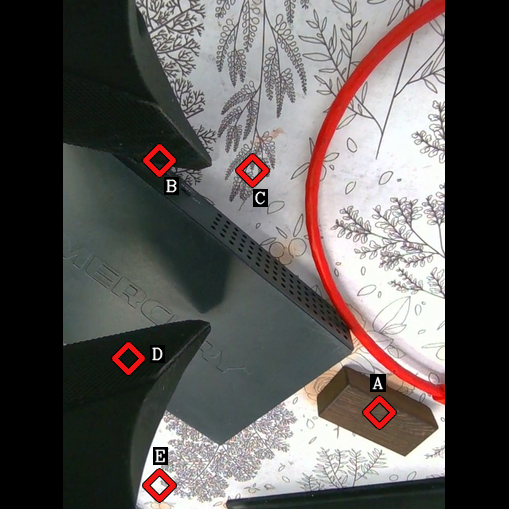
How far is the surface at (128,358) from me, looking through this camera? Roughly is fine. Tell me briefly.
10 cm from the camera.
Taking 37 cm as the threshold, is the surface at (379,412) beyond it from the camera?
No
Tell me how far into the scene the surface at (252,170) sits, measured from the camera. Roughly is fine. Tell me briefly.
About 15 cm from the camera.
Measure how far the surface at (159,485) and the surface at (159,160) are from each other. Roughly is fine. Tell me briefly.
Somewhere around 25 cm.
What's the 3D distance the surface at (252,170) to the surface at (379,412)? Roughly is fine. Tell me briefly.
14 cm or so.
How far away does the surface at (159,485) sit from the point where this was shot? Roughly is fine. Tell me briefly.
26 cm.
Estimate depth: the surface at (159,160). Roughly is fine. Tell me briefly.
The depth is 13 cm.
